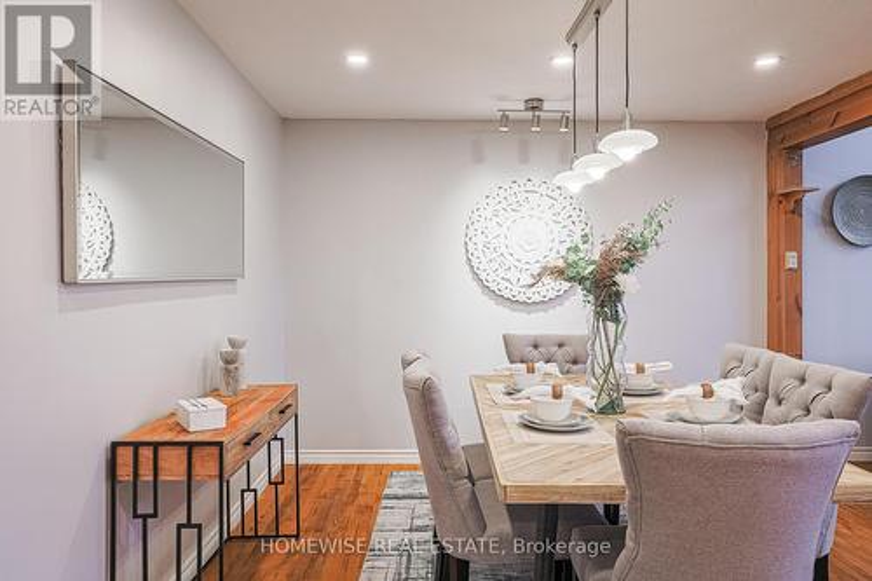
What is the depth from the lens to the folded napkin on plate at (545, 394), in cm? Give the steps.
Edge pixels: (508, 395), (593, 399)
Physical span across the view: about 35.3 cm
Apparent span = sqrt((593 - 508)^2 + (399 - 395)^2) = 85 px
Focal length: about 640 px
Depth = focal length * physical span / apparent span = 640 * 35.3 / 85 = 265.8 cm
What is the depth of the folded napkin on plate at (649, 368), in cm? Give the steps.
Edge pixels: (624, 368), (673, 366)
Physical span across the view: about 22.8 cm
Apparent span = sqrt((673 - 624)^2 + (368 - 366)^2) = 49 px
Depth = focal length * physical span / apparent span = 640 * 22.8 / 49 = 297.8 cm
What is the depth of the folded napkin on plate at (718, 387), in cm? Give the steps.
Edge pixels: (667, 394), (745, 394)
Physical span across the view: about 28.7 cm
Apparent span = 745 - 667 = 78 px
Depth = focal length * physical span / apparent span = 640 * 28.7 / 78 = 235.5 cm
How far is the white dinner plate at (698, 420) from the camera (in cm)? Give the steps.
Edge pixels: (665, 417), (742, 419)
Physical span across the view: about 25.8 cm
Apparent span = sqrt((742 - 665)^2 + (419 - 417)^2) = 77 px
Depth = focal length * physical span / apparent span = 640 * 25.8 / 77 = 214.4 cm
